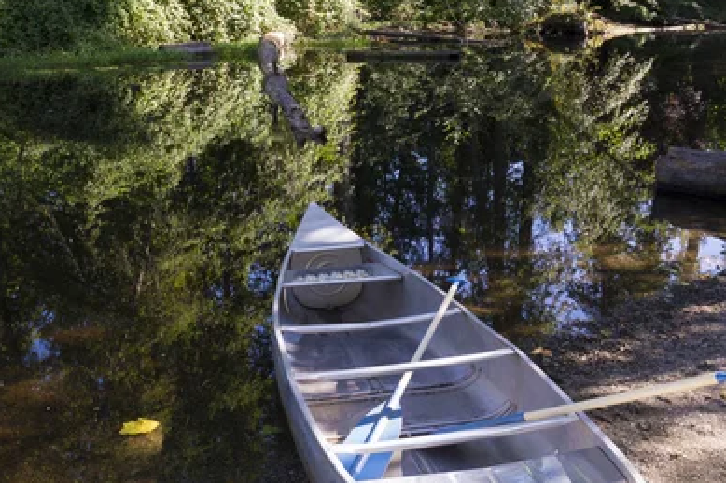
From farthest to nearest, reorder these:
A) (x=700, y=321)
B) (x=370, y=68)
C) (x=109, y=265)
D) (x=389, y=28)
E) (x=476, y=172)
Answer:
(x=389, y=28) → (x=370, y=68) → (x=476, y=172) → (x=109, y=265) → (x=700, y=321)

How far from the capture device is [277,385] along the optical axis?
4.55 metres

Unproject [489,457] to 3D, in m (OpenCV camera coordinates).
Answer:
(0.52, 0.88, 3.53)

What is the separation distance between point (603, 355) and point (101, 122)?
921 centimetres

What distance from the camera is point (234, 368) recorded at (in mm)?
4861

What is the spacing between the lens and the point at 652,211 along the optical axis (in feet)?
26.7

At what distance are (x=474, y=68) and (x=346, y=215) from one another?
13.1 meters

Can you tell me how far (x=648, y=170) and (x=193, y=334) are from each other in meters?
6.49

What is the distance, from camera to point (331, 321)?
16.6 ft

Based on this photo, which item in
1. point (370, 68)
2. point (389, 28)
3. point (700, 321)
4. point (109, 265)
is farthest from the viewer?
point (389, 28)

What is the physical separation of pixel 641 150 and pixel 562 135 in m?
1.26

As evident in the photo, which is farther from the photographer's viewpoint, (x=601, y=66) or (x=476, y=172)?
(x=601, y=66)

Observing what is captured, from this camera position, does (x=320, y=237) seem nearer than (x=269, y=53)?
Yes

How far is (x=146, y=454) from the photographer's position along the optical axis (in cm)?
398

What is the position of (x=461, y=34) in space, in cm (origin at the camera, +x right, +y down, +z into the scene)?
(340, -712, 2882)

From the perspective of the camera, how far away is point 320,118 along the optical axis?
1287cm

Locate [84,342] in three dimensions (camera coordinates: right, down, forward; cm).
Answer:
(-173, 63, 528)

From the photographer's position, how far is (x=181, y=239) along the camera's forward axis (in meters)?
7.23

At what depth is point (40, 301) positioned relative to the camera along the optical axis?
5989mm

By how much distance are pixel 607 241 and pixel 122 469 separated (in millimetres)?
4769

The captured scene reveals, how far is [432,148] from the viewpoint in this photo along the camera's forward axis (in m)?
11.2

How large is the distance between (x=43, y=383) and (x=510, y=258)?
3730 millimetres
